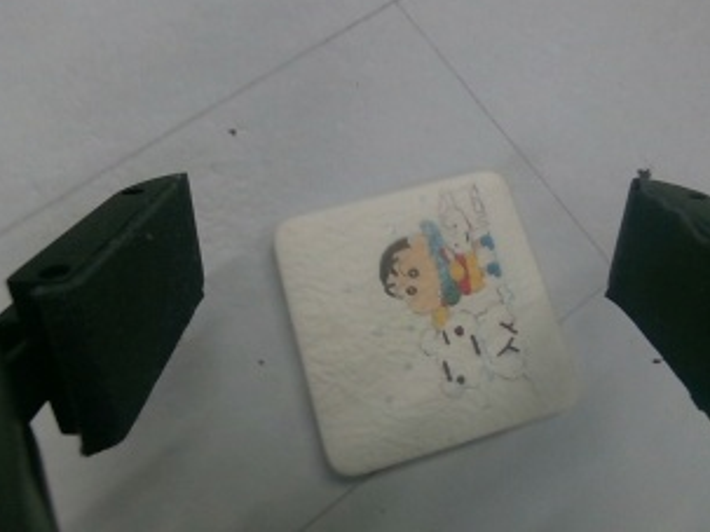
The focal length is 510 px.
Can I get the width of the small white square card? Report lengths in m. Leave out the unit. 0.059
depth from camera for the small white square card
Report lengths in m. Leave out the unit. 0.117
